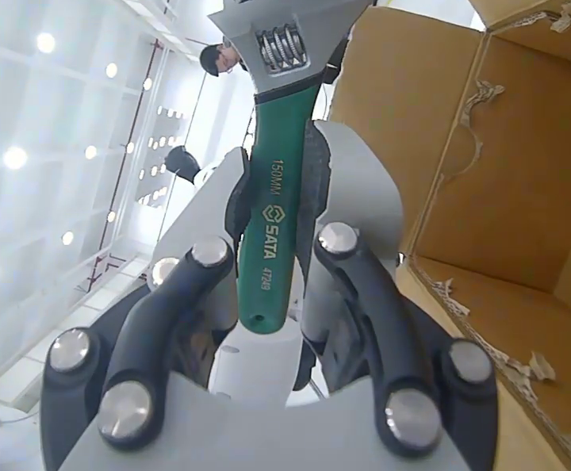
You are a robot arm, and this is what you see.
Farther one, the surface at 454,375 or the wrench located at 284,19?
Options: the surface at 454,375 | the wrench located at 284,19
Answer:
the wrench located at 284,19
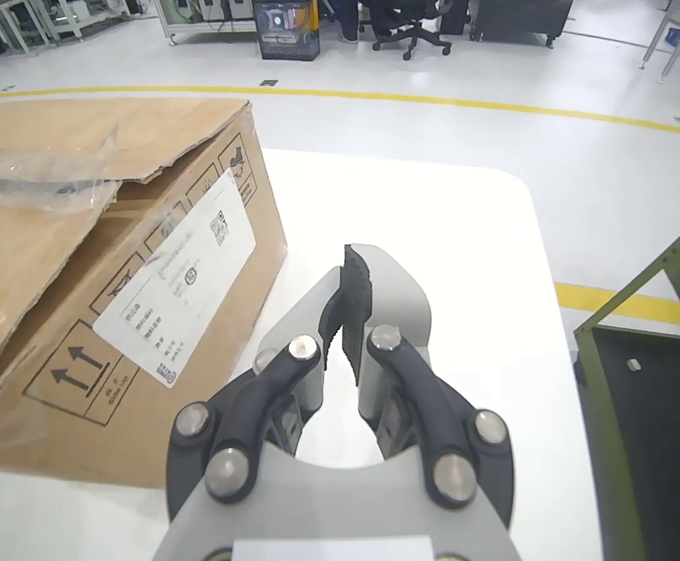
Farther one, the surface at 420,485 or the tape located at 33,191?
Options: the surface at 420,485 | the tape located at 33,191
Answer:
the tape located at 33,191
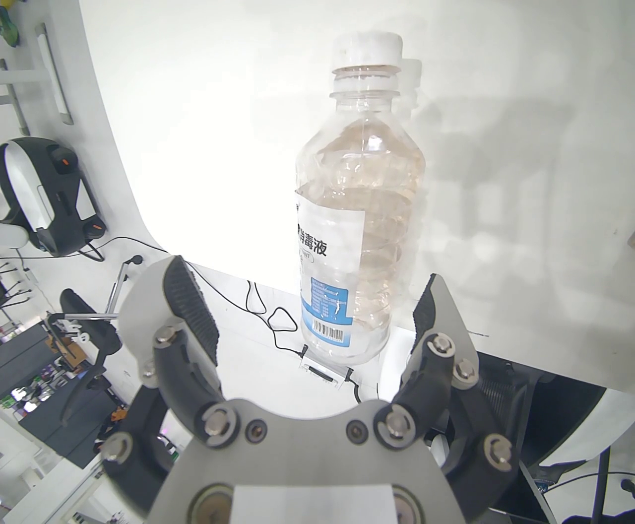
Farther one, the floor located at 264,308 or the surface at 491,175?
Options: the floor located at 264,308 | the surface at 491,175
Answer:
the floor located at 264,308
